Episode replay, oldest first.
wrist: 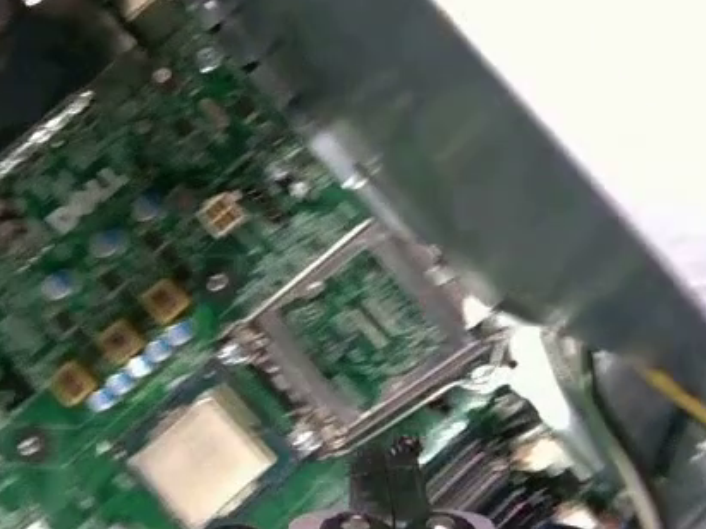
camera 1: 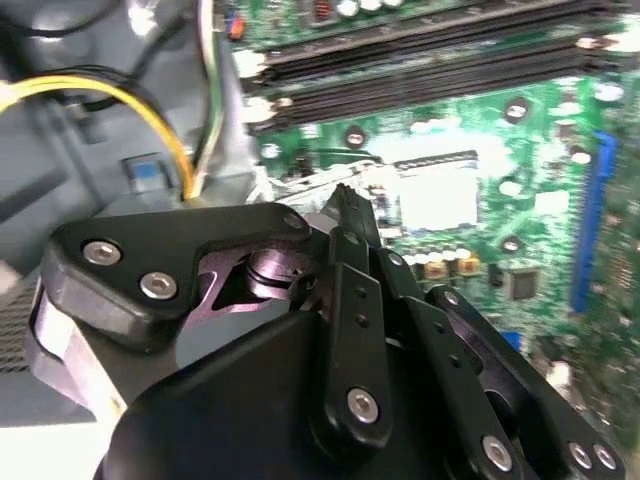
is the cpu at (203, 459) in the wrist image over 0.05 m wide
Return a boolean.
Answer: False
